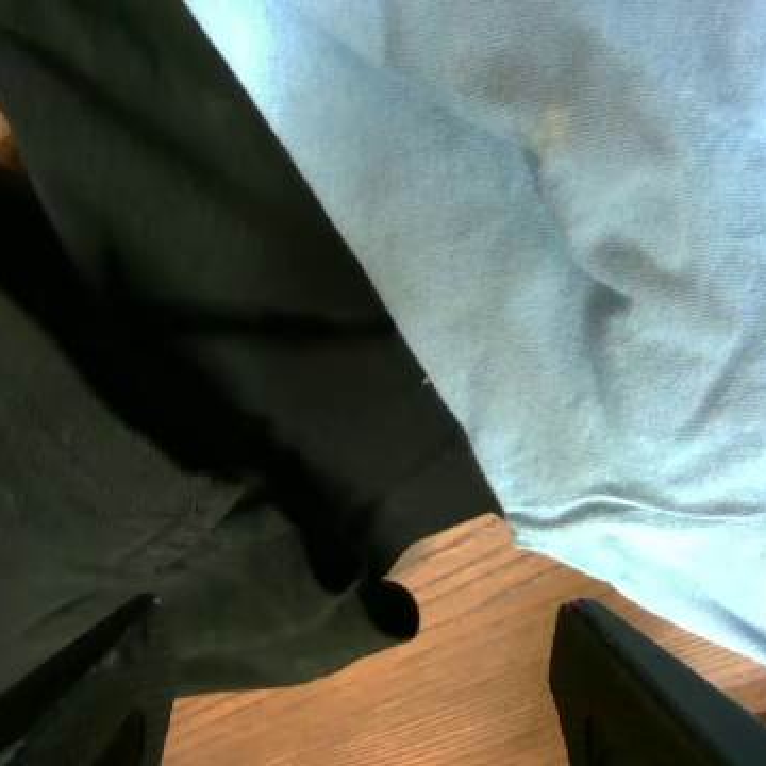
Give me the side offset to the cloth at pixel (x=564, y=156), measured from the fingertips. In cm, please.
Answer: Right 3.5 cm
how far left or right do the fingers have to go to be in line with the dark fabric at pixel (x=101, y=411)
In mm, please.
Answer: Left 49 mm
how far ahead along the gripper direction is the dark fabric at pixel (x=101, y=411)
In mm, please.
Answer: 43 mm
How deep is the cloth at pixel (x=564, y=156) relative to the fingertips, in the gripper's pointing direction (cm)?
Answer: 5.4 cm
